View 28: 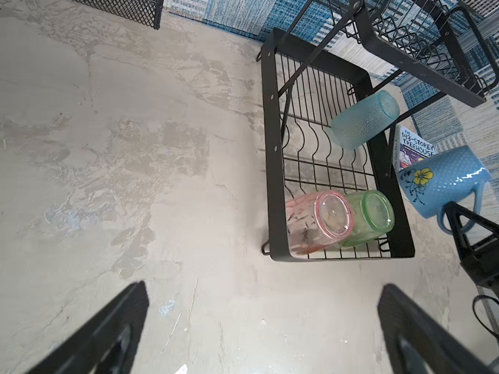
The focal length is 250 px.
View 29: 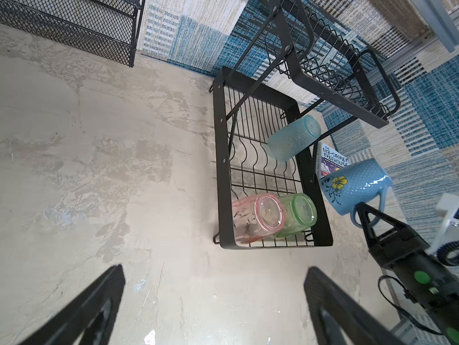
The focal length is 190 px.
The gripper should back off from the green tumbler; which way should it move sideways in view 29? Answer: Left.
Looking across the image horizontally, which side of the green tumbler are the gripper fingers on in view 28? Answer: Left.
